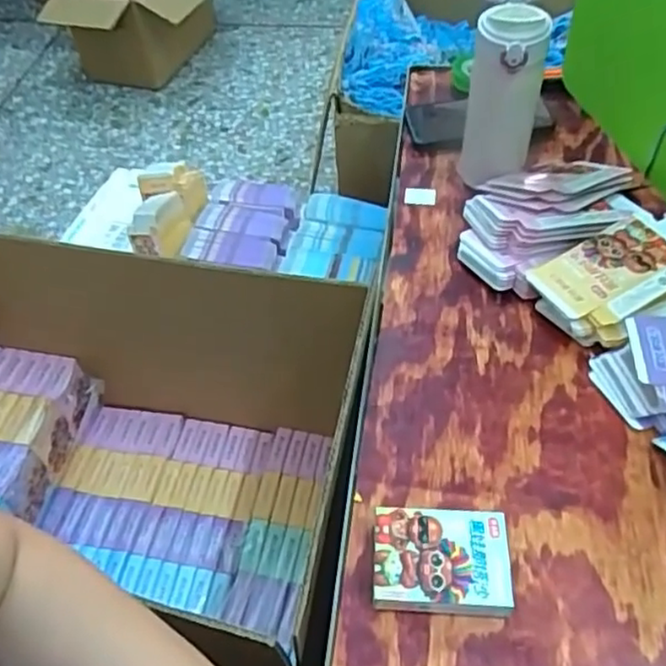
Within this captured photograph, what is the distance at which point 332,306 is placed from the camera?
0.65 metres

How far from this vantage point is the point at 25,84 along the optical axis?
83.21 inches

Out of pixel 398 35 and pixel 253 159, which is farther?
pixel 253 159

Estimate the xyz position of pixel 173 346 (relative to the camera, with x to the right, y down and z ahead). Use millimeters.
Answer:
(-196, 16, 821)

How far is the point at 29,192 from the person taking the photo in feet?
5.77

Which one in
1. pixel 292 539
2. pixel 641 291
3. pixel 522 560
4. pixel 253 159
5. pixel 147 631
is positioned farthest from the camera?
pixel 253 159

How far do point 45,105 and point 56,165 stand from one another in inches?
12.33

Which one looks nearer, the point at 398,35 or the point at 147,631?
the point at 147,631

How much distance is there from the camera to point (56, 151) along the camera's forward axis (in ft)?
6.08

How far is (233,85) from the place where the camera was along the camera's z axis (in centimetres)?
200.1

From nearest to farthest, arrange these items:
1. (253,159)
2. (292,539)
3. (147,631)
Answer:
1. (147,631)
2. (292,539)
3. (253,159)

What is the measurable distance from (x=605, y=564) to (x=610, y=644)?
2.10 inches

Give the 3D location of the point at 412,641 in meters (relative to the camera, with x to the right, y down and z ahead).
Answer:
(0.053, 0.207, 0.453)

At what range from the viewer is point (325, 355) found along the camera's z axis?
0.75 m

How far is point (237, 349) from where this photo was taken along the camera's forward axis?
79.4cm

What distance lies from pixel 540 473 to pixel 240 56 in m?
1.87

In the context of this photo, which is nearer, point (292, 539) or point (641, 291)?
point (641, 291)

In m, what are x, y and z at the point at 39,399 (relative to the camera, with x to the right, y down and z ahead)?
(-0.376, 0.085, 0.855)

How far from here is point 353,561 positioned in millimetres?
489

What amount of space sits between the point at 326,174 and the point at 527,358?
1205 mm

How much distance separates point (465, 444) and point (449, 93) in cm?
48.3

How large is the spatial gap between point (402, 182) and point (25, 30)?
2187 millimetres

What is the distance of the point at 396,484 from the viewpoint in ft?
1.71
